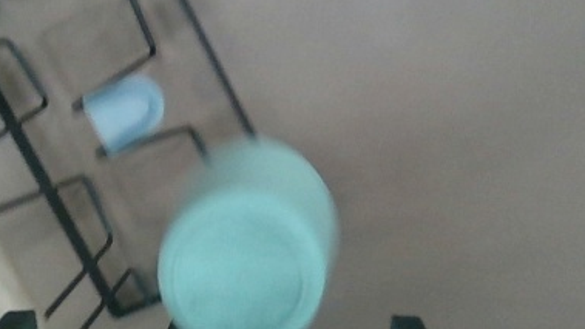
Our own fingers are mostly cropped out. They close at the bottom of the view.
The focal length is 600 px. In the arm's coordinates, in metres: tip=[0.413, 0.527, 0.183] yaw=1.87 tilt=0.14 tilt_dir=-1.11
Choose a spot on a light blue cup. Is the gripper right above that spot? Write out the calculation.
Light blue cup: pixel (249, 246)
Going straight down, the gripper lands at: (248, 251)
Offset right in the picture ≈ 0.001 m
Offset up in the picture ≈ 0.002 m
Picture right, in the arm's axes = (cos(yaw), sin(yaw)) = (cos(1.87), sin(1.87)) = (-0.295, 0.956)
Picture up, in the arm's axes = (-sin(yaw), cos(yaw)) = (-0.956, -0.295)
Move = offset right × picture right + offset up × picture up = 0.001 × (-0.295, 0.956) + 0.002 × (-0.956, -0.295) = (-0.002, 0.000) m
Target = tip + move = (0.413, 0.527) + (-0.002, 0.000) = (0.411, 0.527) m
Length of the move = √((-0.002)² + 0.000²) = 0.002 m
Lined up (within 0.02 m)? 0.002 < 0.02, so yes
